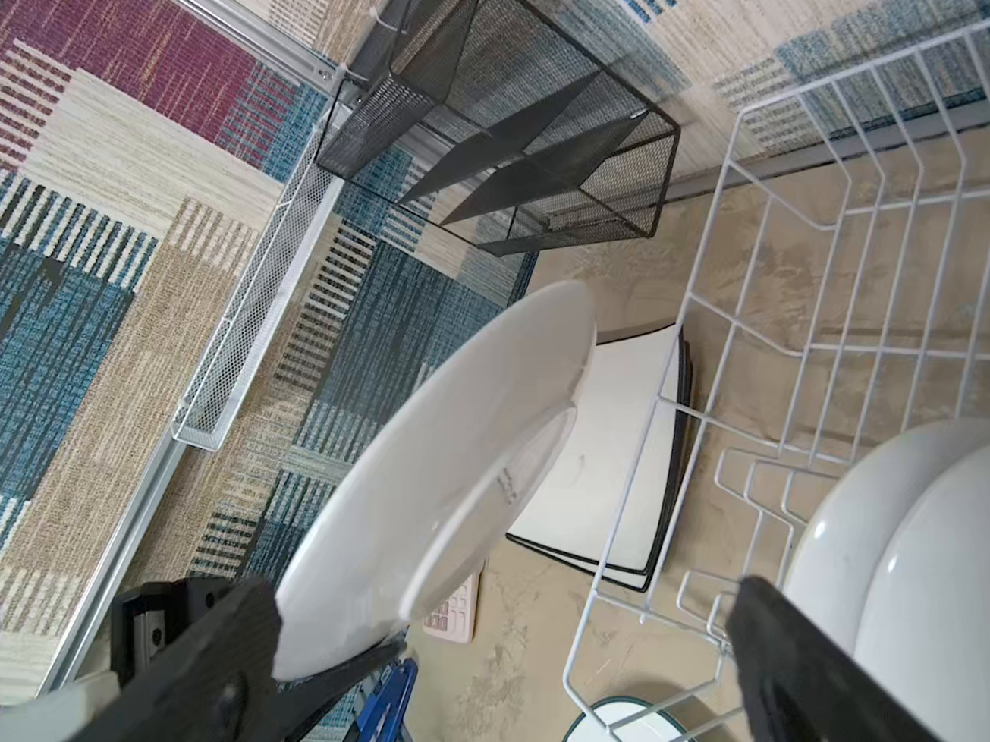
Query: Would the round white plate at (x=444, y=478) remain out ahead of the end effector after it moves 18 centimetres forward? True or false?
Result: False.
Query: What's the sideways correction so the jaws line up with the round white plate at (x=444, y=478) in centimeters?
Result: 1.9 left
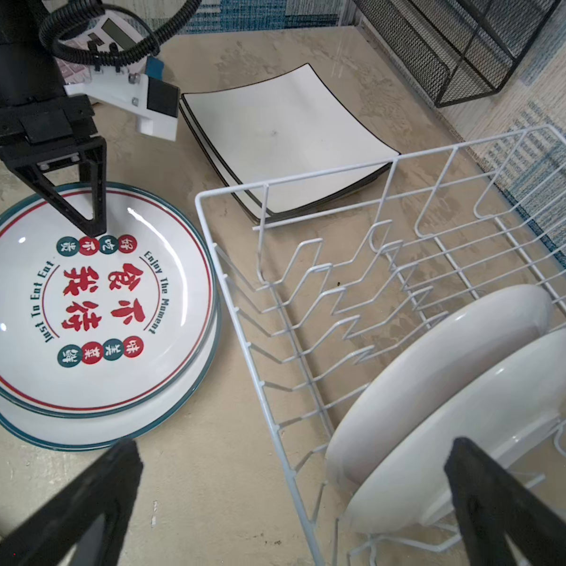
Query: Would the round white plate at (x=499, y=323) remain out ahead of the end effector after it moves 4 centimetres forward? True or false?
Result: True.
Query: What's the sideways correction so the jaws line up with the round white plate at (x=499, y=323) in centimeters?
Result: 11.2 right
